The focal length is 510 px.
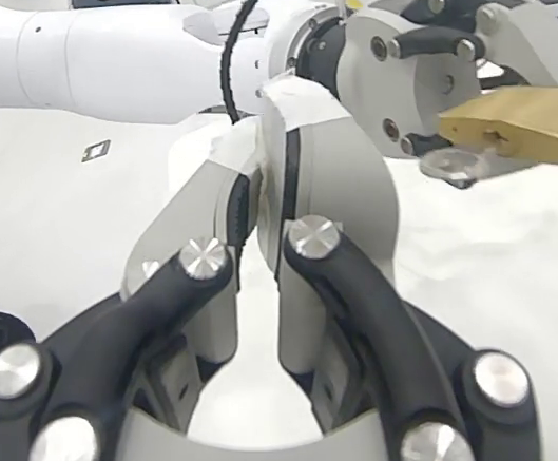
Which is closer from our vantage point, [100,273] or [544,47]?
[544,47]

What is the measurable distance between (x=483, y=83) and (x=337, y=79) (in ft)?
0.259

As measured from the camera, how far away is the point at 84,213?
5.829 feet

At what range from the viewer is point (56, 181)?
6.530ft

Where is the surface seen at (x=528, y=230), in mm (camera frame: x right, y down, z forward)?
(185, -1, 391)

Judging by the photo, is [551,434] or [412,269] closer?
[551,434]

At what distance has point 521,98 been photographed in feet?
0.545

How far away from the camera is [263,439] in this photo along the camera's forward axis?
352mm

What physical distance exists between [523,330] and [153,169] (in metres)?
1.670

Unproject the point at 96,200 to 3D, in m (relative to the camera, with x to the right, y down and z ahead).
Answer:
(-0.655, -0.099, 1.814)

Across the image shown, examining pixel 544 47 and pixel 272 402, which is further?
pixel 272 402

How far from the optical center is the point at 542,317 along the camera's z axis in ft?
1.124

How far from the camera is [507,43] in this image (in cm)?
17.4

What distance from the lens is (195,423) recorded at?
1.241 feet

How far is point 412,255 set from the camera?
1.344 feet

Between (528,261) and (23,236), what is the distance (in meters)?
1.754

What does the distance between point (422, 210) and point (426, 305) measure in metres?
0.093

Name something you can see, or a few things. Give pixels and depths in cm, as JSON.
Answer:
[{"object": "brass padlock", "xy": [541, 125], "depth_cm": 14.9}]
